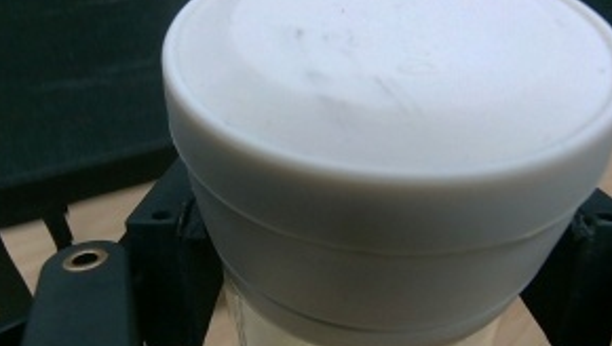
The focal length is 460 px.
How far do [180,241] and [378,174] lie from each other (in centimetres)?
4.1

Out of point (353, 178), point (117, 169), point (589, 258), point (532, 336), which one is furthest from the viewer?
point (532, 336)

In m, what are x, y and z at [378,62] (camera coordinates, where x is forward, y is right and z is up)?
(0.060, 0.010, 0.015)

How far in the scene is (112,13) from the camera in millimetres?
230

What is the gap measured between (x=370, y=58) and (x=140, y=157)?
0.11 meters

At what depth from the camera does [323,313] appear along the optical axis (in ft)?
0.21

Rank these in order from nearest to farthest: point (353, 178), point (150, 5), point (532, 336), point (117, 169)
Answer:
point (353, 178) → point (117, 169) → point (150, 5) → point (532, 336)

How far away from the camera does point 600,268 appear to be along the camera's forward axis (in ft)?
0.24

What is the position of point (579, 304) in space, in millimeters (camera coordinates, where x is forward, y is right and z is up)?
(77, 47, -23)

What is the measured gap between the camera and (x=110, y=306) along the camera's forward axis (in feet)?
0.21

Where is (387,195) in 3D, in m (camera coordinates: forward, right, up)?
(0.049, 0.009, -0.002)

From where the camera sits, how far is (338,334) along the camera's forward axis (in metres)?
0.07

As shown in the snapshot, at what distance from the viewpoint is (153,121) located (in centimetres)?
16.0

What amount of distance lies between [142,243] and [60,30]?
0.589 ft

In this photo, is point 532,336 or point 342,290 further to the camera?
point 532,336

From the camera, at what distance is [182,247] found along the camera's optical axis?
76 mm

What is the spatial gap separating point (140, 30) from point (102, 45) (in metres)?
0.02

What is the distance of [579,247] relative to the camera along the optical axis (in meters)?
0.07

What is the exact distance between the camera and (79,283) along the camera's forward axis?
68 millimetres

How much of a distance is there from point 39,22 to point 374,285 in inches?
8.95

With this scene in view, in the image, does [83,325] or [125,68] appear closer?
[83,325]

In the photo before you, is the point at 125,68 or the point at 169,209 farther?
the point at 125,68

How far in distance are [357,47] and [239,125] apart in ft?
0.07
